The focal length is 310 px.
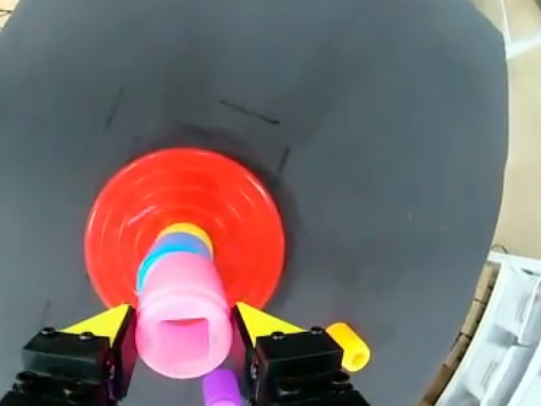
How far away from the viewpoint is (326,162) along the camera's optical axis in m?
0.280

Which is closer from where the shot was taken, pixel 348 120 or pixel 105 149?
pixel 105 149

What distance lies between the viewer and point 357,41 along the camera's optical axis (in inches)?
11.17

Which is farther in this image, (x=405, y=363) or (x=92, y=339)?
(x=405, y=363)

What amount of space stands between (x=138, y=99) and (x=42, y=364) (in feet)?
0.783

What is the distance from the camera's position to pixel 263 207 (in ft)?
0.803

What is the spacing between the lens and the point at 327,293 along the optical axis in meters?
0.286

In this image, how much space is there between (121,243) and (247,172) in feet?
0.384

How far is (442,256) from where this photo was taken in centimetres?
31.4

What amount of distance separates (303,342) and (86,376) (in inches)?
2.45

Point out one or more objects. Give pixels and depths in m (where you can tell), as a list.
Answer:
- pink cylinder [183,294]: 0.098 m
- blue cylinder [159,256]
- yellow cylinder [185,227]

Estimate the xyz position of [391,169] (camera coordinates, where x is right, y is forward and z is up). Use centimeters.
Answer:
(12.5, 29.5, 3.2)

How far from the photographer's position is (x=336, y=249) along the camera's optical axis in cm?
28.6

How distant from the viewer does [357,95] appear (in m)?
0.285

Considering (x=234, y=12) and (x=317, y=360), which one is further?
(x=234, y=12)

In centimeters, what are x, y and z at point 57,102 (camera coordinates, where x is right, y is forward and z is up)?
(-19.4, 22.7, 9.7)

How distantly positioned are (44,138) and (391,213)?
1.138ft

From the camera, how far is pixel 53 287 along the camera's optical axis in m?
0.233
